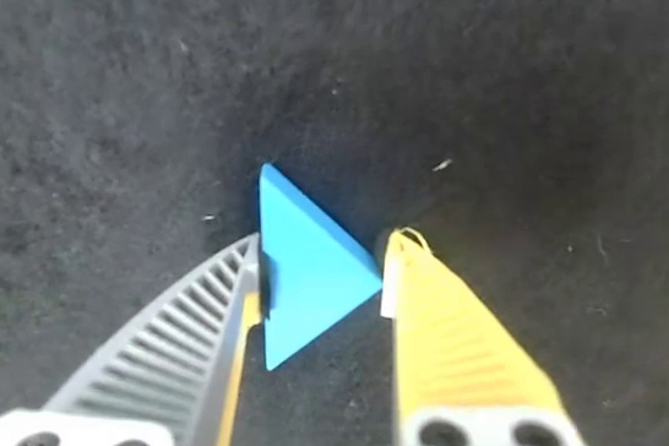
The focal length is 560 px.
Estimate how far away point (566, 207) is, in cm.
10.7
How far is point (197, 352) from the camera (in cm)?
8.9
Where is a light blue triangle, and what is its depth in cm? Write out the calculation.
Location: (304, 267)
Edges: (265, 266), (374, 261)
Span in pixels = √((374 - 265)² + (266 - 261)²) = 109 px
Actual span ≈ 2.1 cm
Depth = focal length × actual span / span in pixels = 560 × 2.1 / 109 = 10.8 cm
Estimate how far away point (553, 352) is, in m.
0.12
